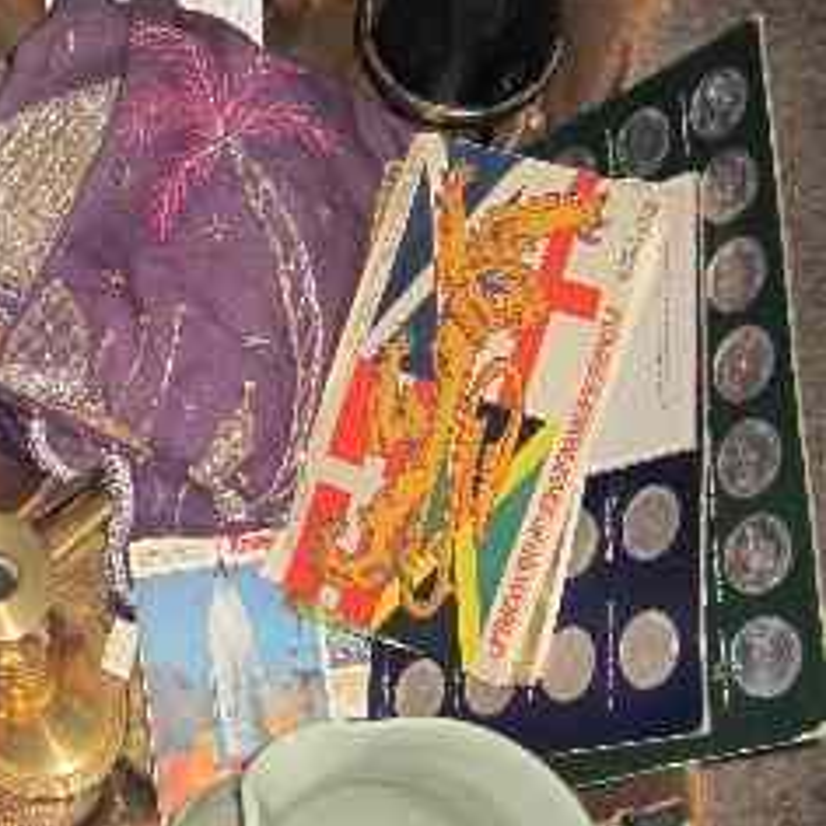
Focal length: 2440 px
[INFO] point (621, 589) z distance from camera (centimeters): 78
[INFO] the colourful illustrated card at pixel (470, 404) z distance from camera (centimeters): 82
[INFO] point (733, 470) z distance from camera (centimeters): 76
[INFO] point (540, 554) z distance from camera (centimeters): 80
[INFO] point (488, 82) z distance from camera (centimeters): 84
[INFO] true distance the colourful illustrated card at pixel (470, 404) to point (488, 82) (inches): 5
